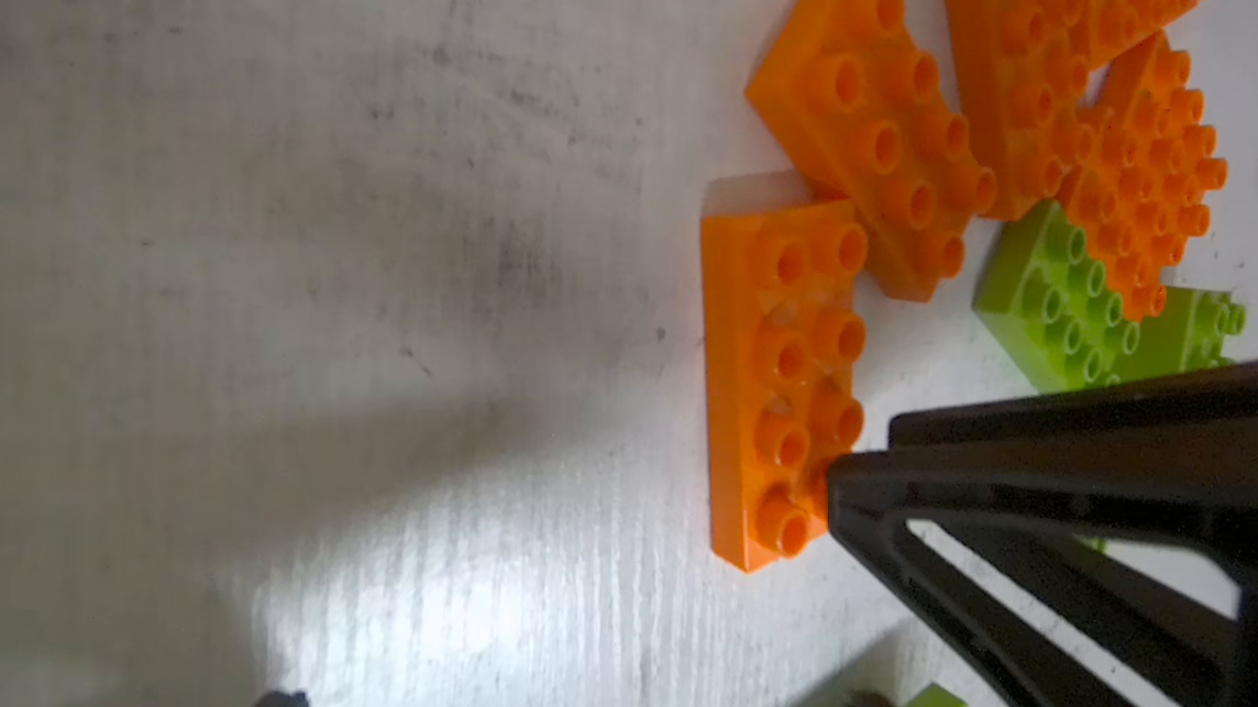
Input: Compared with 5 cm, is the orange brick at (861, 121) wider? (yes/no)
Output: No.
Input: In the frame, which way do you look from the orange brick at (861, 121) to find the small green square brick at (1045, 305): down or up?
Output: Down.
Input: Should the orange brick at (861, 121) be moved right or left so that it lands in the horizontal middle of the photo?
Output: Left.
